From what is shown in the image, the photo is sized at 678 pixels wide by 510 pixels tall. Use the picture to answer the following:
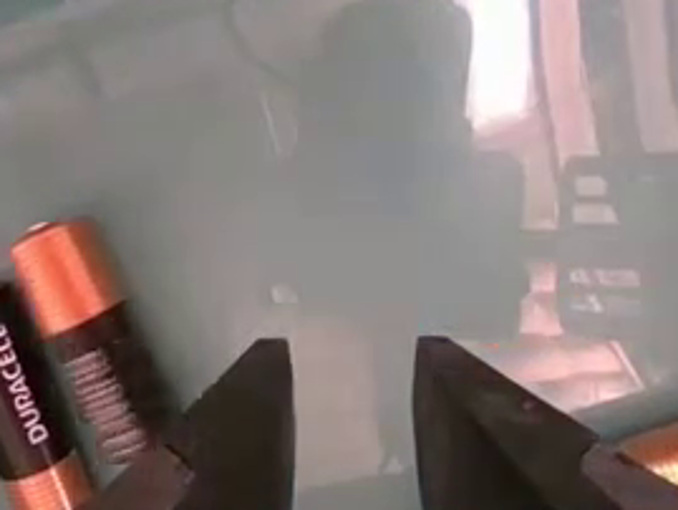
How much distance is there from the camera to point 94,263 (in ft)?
0.441

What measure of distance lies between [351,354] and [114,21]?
0.222ft

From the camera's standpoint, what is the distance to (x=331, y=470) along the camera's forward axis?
146mm

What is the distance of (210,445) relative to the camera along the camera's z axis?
7.4 centimetres

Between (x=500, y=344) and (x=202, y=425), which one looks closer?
(x=202, y=425)

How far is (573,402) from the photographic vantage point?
14.1 centimetres

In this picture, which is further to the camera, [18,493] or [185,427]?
[18,493]

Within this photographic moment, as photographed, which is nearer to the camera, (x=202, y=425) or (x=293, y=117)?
(x=202, y=425)

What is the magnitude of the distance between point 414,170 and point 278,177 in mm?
22

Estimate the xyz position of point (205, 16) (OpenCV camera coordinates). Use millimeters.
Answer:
(-22, -38, 129)

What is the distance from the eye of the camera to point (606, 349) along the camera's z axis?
139 mm

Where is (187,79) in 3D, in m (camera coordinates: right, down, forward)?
(-0.025, -0.029, 0.132)

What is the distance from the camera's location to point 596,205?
13.4cm

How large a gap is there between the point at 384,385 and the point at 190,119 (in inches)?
2.19

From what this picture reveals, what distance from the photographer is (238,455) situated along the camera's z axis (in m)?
0.072

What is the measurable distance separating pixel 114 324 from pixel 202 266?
18mm

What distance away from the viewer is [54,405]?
0.135 metres

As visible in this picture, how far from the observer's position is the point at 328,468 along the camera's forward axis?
14.5 centimetres

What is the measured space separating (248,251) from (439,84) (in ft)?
0.136

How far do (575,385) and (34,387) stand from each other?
0.296 feet

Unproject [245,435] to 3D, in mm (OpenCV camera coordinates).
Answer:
(-9, 17, 76)
